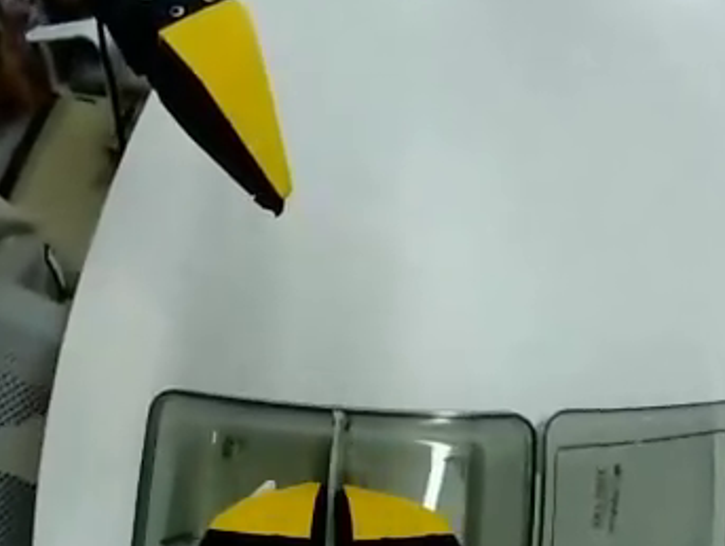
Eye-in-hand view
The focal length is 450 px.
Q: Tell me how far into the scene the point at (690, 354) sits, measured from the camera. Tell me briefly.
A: Approximately 6.7 in.
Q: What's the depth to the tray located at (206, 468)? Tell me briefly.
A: Maybe 5.9 in.
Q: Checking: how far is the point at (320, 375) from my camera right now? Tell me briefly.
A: About 6.7 in from the camera.
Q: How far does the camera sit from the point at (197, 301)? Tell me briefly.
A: The camera is 7.3 in from the point at (197, 301).
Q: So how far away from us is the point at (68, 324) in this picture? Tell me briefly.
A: Depth: 7.1 in.
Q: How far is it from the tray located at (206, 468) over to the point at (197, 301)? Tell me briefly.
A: Straight line: 2.8 in.
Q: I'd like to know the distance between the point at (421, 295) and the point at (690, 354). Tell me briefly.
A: That's roughly 5.4 in.
